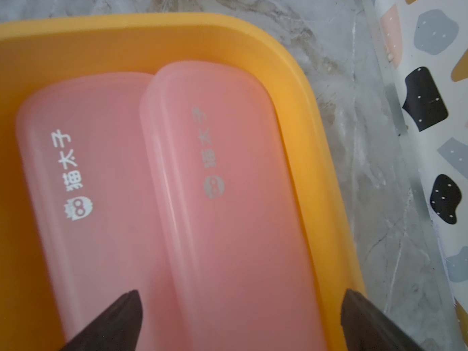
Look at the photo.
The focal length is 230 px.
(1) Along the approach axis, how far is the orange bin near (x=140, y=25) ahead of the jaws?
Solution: Roughly 4.7 cm.
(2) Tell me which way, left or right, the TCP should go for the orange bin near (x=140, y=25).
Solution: Left.
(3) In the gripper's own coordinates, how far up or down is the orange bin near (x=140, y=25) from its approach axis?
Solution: Up by 9.7 cm.
